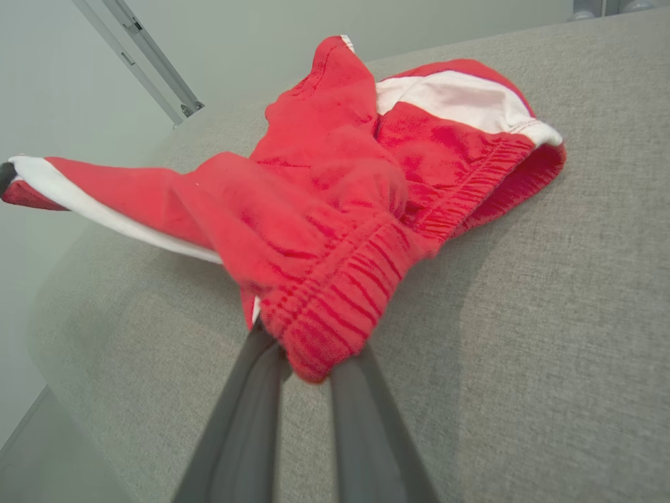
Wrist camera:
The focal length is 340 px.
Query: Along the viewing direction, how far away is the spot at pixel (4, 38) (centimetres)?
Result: About 61.4 centimetres.
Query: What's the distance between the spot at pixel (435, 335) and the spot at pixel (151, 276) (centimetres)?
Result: It comes to 26.5 centimetres.
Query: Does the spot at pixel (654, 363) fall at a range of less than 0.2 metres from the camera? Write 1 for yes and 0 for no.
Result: 1
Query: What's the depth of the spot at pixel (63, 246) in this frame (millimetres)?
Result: I'd say 764 millimetres.
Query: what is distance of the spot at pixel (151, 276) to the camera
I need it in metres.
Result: Approximately 0.316 metres.
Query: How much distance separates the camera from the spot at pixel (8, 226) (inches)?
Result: About 26.3 inches.
